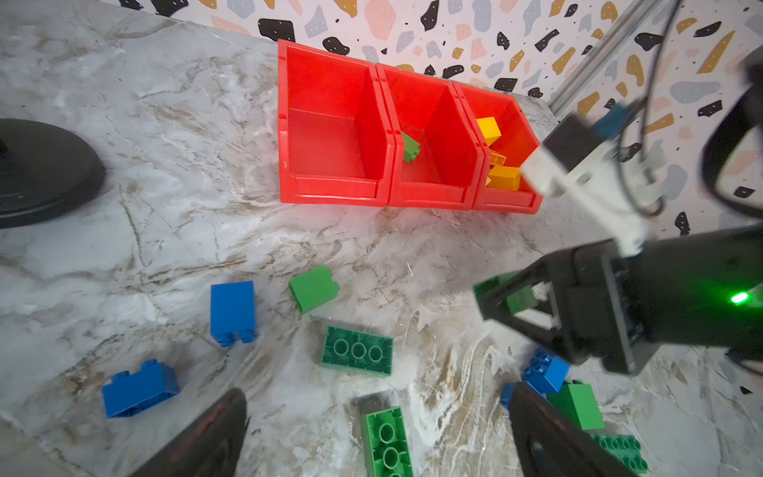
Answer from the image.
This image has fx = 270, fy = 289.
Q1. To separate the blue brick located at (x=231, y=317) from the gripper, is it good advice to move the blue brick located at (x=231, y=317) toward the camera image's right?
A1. no

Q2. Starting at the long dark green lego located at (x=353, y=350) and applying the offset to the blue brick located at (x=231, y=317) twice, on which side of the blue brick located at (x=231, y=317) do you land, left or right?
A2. left

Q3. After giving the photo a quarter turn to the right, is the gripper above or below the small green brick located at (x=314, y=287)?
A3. below

